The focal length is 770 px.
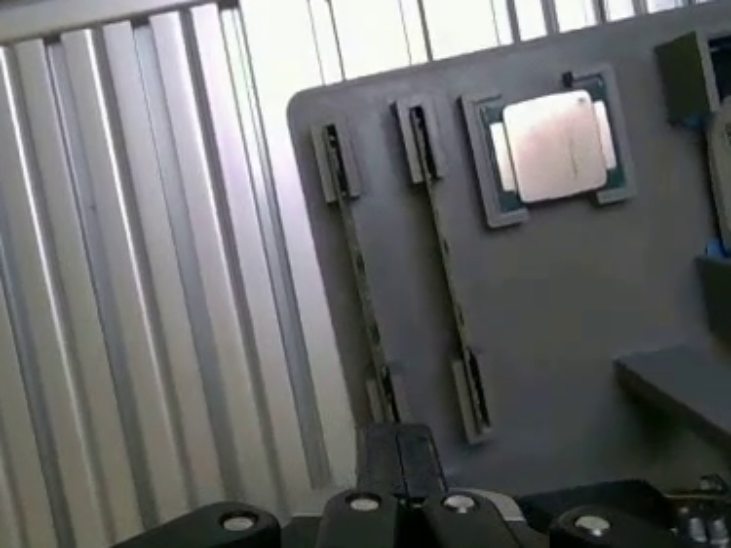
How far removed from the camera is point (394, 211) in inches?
13.12

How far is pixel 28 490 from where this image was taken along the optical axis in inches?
13.58

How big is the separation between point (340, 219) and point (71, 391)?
0.470ft

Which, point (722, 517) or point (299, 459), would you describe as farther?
point (299, 459)

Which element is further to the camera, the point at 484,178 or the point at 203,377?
the point at 203,377

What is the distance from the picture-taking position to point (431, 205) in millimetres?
309

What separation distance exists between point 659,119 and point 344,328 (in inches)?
6.46

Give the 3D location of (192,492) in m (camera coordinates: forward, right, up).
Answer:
(0.348, -0.078, -0.098)

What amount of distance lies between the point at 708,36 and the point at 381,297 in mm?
167

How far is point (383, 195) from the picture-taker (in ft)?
1.091

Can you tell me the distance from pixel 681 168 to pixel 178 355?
0.235 m

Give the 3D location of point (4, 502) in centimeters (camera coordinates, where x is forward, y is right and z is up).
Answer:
(34.5, -16.4, -10.3)

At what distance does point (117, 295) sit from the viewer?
0.339 m

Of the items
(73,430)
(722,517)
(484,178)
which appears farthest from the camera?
(73,430)

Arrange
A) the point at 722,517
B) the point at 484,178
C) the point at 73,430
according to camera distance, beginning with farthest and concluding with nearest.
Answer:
the point at 73,430
the point at 484,178
the point at 722,517

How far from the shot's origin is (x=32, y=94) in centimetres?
32.8

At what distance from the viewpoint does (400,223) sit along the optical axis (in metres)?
0.334

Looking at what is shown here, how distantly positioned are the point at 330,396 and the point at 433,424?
47 millimetres

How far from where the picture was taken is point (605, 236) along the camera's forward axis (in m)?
0.337

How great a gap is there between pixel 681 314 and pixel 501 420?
0.091 metres

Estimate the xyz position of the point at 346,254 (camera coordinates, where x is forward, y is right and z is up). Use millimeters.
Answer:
(337, -9, 9)

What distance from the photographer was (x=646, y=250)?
33.9 centimetres
